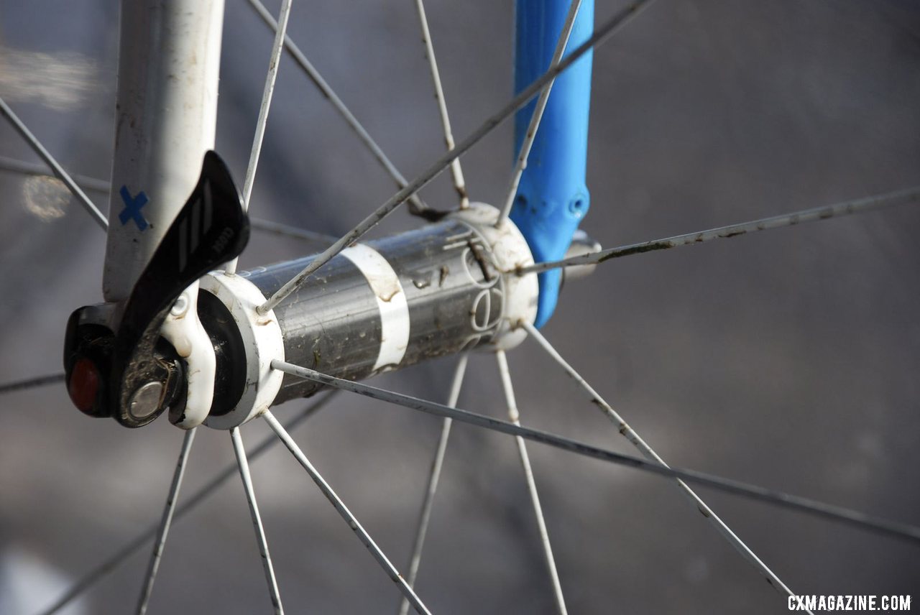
the black quick release lever real-world length (centimeters): 6.4
real distance the black quick release lever at pixel 136,339 to the metal spoke at pixel 654,457 (centimeters): 16.4
the black quick release lever range from camera (centimeters): 39.1
